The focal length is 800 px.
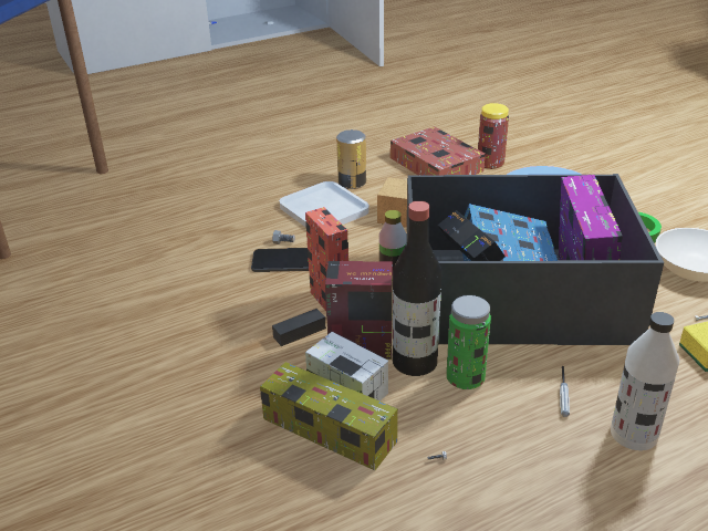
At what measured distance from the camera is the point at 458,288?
1.318 metres

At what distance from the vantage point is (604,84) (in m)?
2.329

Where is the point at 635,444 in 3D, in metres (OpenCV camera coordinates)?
(0.411, 0.261, 1.174)

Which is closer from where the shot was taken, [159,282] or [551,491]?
[551,491]

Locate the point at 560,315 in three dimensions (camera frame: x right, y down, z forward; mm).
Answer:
(345, 84, 1344)

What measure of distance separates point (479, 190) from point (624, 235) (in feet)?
0.915

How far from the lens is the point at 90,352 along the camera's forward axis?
4.565ft

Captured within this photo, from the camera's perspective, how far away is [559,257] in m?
1.584

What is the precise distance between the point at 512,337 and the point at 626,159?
782mm

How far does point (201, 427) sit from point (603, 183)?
0.869 metres

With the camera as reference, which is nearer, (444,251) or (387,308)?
(387,308)

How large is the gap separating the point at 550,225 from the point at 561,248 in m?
0.059

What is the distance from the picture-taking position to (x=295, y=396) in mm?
1189

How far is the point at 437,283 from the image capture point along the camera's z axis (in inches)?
48.59

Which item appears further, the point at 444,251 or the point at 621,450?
the point at 444,251

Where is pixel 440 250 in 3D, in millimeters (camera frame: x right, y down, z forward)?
(176, -30, 1625)

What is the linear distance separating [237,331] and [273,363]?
11.4 centimetres

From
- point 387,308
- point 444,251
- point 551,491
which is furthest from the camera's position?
point 444,251

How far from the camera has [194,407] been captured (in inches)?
50.15

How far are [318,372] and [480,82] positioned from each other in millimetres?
1369

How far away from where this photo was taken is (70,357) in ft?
4.529

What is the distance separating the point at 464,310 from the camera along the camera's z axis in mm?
1222

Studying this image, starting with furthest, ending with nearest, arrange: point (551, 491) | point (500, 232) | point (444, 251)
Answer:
point (444, 251) → point (500, 232) → point (551, 491)
